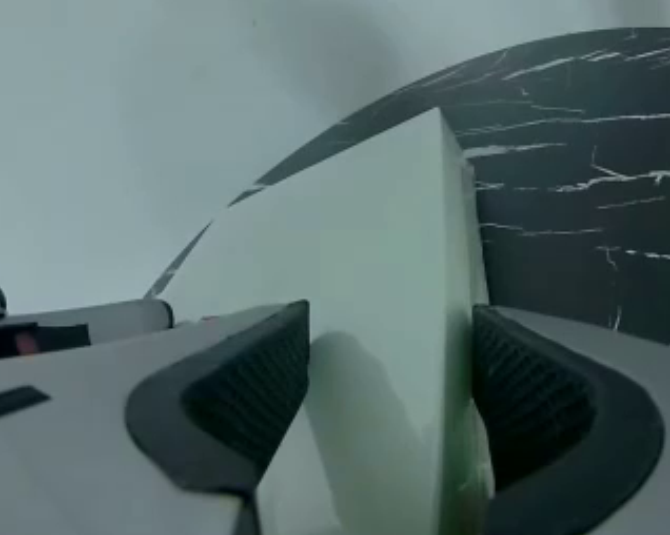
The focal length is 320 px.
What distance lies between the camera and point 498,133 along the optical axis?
22.2 cm

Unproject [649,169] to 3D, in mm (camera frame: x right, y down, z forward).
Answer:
(168, -39, 117)

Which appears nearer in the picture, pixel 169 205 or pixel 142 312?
pixel 142 312

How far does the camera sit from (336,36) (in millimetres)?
430

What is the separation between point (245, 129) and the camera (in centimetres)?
51.3

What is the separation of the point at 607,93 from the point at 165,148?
62.8 centimetres

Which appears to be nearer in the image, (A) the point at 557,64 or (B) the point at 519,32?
(A) the point at 557,64

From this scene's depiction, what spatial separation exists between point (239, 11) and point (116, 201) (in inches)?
16.38

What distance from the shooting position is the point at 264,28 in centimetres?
41.4

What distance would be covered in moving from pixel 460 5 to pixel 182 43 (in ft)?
1.64

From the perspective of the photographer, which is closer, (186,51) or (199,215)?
(186,51)

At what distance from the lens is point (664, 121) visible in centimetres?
11.7

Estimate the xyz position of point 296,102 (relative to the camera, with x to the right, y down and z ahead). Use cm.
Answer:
(-7.5, -27.4, 49.2)

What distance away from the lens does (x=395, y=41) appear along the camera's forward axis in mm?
440

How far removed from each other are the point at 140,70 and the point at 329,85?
328 millimetres

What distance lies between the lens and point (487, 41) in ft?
1.47

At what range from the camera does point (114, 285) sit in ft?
2.21
